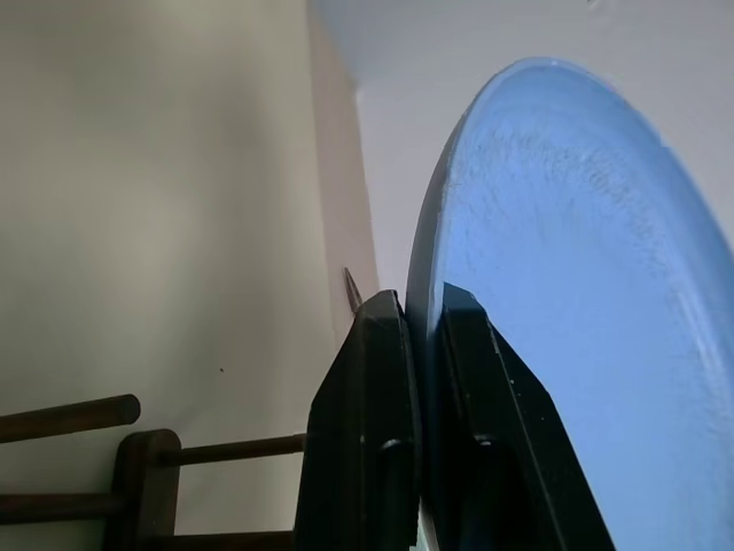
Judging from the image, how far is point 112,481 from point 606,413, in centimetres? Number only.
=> 21.7
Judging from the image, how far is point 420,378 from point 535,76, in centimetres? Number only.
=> 11.1
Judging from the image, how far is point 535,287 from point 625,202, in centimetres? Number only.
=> 7.3
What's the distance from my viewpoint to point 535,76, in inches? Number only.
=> 5.5
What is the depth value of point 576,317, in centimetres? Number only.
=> 15.4
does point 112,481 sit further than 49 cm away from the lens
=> No
